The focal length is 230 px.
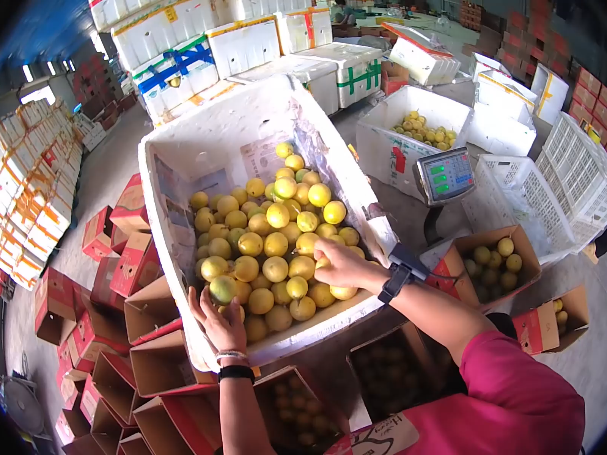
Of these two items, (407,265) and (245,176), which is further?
(245,176)

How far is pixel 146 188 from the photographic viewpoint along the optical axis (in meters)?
0.440

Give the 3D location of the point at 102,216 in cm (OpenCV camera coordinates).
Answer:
(-132.1, -7.0, 110.3)

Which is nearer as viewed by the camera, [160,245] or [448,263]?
[160,245]

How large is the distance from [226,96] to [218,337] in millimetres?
526

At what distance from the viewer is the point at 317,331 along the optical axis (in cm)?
40.2

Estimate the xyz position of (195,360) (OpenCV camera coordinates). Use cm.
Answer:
(-28.1, 34.3, 48.6)

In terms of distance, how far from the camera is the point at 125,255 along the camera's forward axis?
77.4 centimetres

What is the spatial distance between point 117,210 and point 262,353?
960 mm

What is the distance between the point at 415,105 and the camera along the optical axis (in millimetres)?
1144

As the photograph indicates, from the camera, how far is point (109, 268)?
0.861 m

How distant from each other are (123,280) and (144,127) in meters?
2.459

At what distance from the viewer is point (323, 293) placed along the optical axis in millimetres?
492

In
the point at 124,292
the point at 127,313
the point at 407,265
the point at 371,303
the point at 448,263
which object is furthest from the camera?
the point at 124,292

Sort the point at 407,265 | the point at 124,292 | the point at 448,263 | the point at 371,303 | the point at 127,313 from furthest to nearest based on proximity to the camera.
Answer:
the point at 124,292
the point at 127,313
the point at 448,263
the point at 371,303
the point at 407,265

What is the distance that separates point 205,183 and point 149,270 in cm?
48.6

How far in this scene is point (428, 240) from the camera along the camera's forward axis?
878 mm

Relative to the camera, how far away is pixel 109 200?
1.449 m

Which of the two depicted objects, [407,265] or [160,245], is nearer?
[407,265]

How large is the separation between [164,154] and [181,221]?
19.9cm

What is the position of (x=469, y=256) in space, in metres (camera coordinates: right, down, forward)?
(0.444, 0.079, 0.510)

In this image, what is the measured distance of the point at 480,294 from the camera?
0.544m

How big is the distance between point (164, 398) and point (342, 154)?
32.30 inches
